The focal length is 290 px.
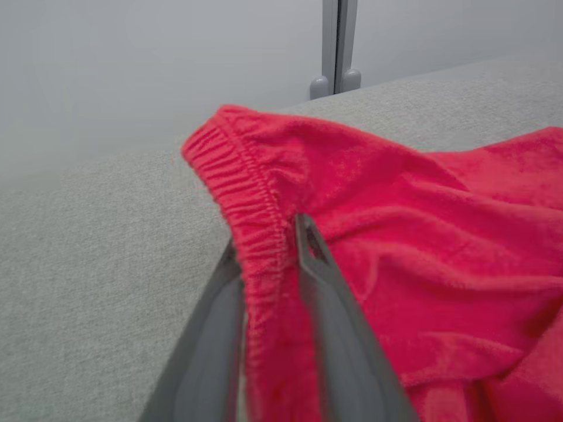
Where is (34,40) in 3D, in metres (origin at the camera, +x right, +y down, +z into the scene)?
(-0.372, -0.258, 0.412)

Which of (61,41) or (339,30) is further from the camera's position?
(339,30)

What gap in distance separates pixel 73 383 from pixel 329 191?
0.551 feet

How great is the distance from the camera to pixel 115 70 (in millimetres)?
474

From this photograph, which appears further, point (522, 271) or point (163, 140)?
point (163, 140)

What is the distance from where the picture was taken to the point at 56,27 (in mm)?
409

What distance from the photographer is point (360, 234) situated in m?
0.154

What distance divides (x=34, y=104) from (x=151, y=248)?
485mm

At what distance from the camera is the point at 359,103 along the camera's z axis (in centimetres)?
29.2

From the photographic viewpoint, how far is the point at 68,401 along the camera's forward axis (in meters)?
0.145

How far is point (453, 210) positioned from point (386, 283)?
0.184ft

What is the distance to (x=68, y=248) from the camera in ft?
0.691

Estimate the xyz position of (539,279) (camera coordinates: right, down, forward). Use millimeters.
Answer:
(121, 32, 130)

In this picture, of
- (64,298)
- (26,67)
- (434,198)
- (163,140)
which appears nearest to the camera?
(434,198)

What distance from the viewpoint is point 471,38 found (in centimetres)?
59.5

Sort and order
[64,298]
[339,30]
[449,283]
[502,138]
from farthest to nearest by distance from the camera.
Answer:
1. [339,30]
2. [502,138]
3. [64,298]
4. [449,283]

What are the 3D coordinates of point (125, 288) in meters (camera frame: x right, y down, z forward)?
(-0.097, 0.049, 0.181)

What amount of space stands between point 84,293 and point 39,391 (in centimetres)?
5.5

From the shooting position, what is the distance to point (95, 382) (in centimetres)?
14.9

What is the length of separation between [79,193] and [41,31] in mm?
342

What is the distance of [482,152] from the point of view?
0.638ft

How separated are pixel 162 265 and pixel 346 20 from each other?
540 mm

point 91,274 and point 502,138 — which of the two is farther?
point 502,138
